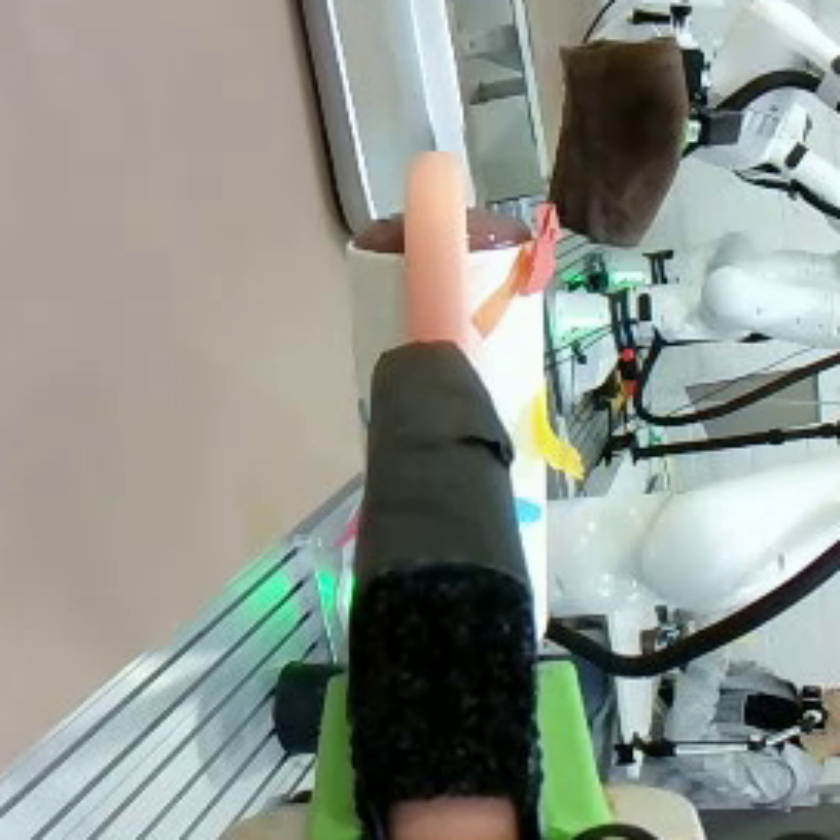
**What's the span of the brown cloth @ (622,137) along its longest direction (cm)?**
about 15.4 cm

